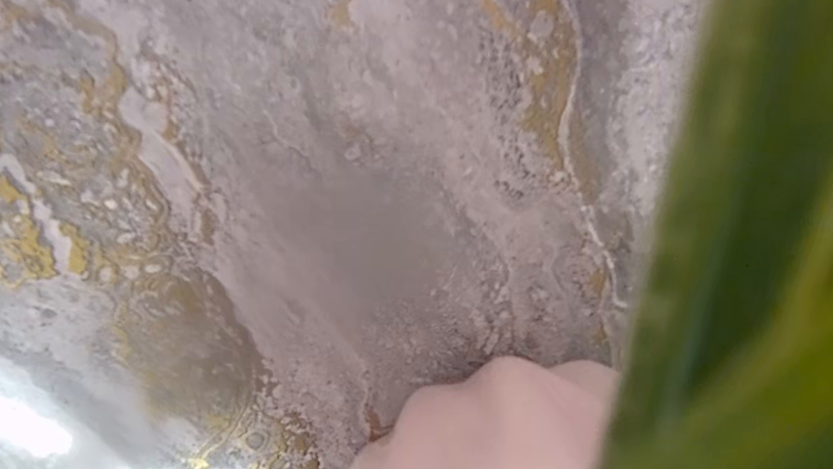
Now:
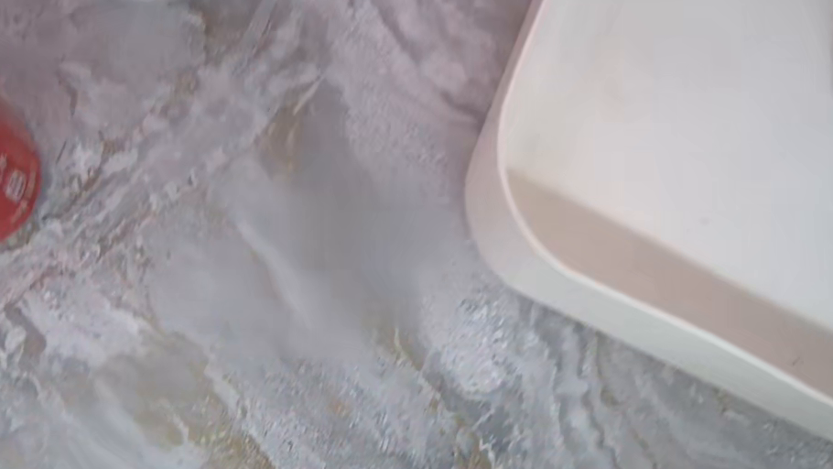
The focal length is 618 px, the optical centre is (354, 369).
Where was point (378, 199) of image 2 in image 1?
out of view
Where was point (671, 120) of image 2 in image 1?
out of view
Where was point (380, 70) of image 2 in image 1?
out of view
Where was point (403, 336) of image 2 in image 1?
[577, 121]
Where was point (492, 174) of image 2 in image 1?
out of view
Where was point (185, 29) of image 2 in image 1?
out of view
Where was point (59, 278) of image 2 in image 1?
out of view
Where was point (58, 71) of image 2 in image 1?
out of view
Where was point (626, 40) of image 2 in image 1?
out of view
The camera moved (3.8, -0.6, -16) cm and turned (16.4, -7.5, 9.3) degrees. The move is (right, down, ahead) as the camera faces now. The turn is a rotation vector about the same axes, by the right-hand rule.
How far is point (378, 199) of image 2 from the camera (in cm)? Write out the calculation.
Match in image 1: out of view, so can't triangulate
Depth ~ 29.9 cm
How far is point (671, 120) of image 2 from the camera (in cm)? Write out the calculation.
Match in image 1: out of view, so can't triangulate
Depth ~ 31.2 cm
